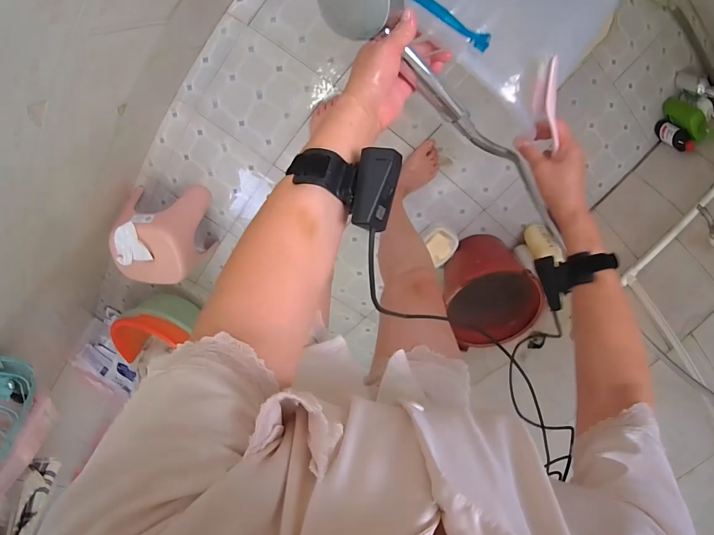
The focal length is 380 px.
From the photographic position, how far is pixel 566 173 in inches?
16.34

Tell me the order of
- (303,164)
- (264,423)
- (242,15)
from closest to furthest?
(264,423)
(303,164)
(242,15)

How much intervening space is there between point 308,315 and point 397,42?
11.03 inches

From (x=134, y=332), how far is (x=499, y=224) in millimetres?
1360

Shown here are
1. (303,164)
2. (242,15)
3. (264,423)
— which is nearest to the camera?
(264,423)

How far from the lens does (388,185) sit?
31.4 centimetres

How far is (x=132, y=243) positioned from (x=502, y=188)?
3.774ft

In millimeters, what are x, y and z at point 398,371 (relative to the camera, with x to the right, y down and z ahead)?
(55, 143, 509)

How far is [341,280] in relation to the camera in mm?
1337

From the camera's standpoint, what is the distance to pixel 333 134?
329 mm

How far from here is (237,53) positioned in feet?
2.90

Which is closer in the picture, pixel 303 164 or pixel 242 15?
pixel 303 164

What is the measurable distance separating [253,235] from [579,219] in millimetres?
367

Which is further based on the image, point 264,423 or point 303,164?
point 303,164

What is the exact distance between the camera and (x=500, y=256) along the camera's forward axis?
3.946 ft

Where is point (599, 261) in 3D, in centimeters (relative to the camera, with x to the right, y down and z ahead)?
(28.3, -0.2, 38.0)

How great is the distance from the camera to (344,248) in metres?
1.27

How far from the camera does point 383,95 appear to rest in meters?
0.35

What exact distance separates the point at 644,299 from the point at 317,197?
91.4 centimetres

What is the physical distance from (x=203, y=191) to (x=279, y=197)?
3.195 ft

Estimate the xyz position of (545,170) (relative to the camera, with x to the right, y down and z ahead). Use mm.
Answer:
(239, -120, 427)

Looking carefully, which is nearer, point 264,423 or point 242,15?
point 264,423

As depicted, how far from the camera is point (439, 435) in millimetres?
240
